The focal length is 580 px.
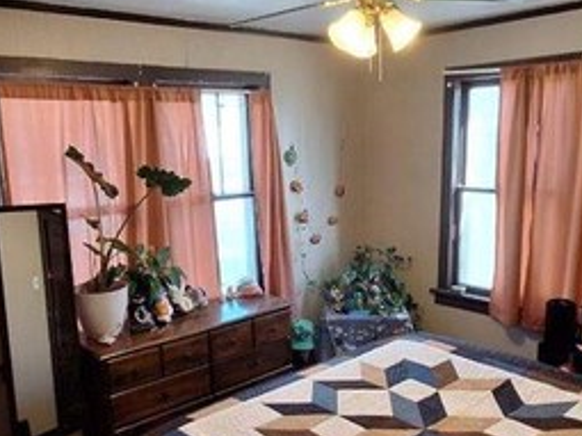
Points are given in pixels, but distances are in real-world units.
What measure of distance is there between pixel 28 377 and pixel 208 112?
172 centimetres

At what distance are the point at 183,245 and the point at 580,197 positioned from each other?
2140mm

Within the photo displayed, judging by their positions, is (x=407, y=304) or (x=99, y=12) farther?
(x=407, y=304)

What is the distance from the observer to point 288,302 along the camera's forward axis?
3.42 m

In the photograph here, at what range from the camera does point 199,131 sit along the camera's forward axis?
10.7 ft

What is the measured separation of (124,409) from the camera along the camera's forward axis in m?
2.63

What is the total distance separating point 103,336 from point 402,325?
1843 mm

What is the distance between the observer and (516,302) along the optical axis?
3.39 meters

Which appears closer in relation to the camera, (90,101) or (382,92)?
(90,101)

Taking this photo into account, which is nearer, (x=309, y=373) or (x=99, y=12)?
(x=309, y=373)

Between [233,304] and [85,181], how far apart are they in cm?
107

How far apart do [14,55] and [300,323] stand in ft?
7.15

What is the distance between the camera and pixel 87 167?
9.01ft

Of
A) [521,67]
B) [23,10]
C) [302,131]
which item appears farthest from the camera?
[302,131]

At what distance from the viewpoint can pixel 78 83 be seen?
2.81 m

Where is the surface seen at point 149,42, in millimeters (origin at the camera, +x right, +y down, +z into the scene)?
(-738, -903, 3075)

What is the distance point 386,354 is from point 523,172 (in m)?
1.44

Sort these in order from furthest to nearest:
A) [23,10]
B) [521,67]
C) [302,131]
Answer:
[302,131] → [521,67] → [23,10]

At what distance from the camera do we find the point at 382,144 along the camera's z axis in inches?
160

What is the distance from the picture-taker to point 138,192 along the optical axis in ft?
10.0

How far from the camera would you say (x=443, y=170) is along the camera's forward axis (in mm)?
3706

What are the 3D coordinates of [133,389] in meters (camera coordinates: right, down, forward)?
(-0.74, 0.81, 2.66)

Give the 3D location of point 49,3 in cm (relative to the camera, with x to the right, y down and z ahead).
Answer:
(-110, -97, 269)
